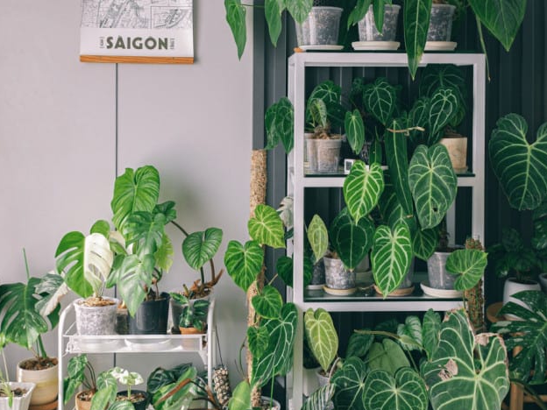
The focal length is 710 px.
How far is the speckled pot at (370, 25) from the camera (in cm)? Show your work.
Edges: (357, 23), (397, 23)
True size ≈ 14.6 cm
Size in pixels = 397 − 357 = 40 px
Depth = focal length × true size ÷ size in pixels = 710 × 14.6 ÷ 40 = 259.1 cm
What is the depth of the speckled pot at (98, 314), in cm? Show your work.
Edges: (73, 306), (118, 306)
True size ≈ 16.9 cm
Size in pixels = 118 − 73 = 45 px
Depth = focal length × true size ÷ size in pixels = 710 × 16.9 ÷ 45 = 266.6 cm
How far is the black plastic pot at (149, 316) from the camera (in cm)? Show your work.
Edges: (162, 292), (162, 334)
True size ≈ 16.0 cm
Size in pixels = 334 − 292 = 42 px
Depth = focal length × true size ÷ size in pixels = 710 × 16.0 ÷ 42 = 270.5 cm
